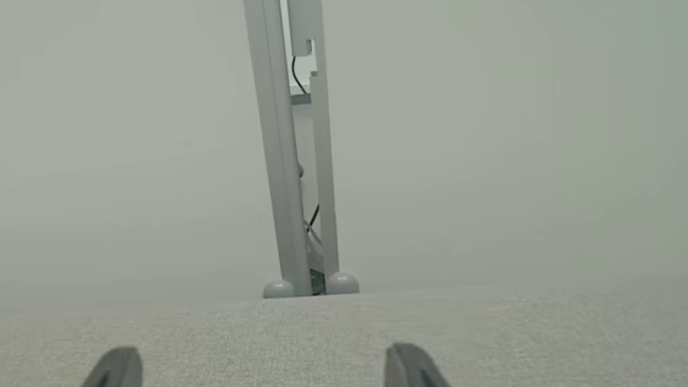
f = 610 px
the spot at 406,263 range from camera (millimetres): 719
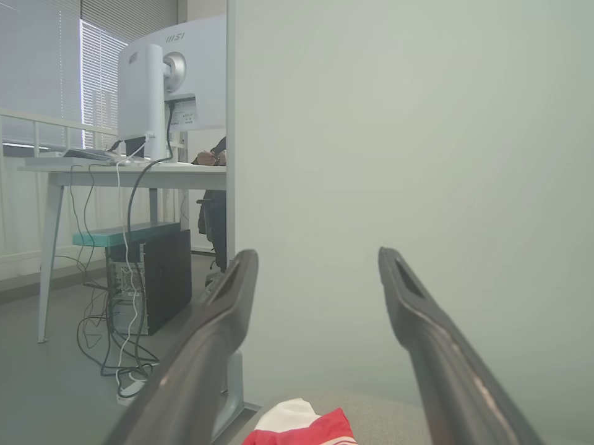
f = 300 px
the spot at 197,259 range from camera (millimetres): 3222
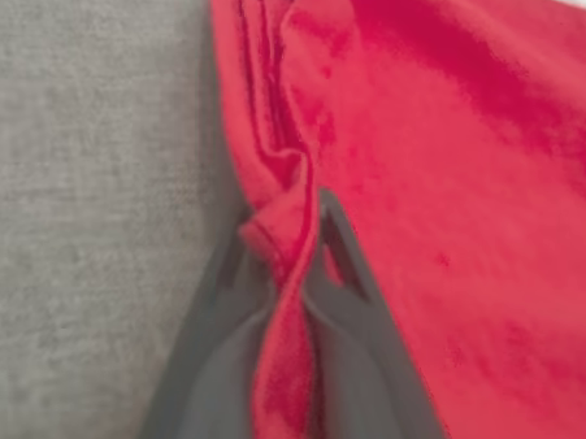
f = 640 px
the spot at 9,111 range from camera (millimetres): 113
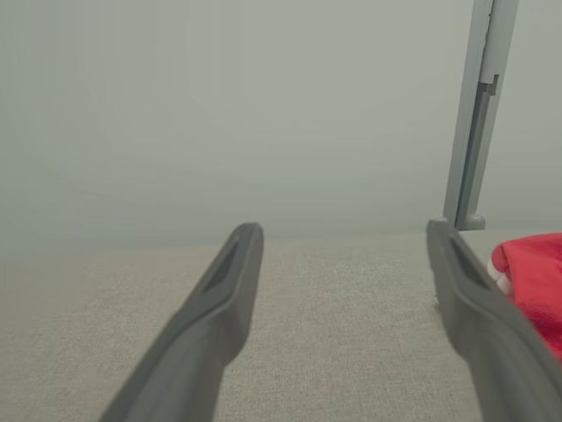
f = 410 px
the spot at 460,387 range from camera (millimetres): 248
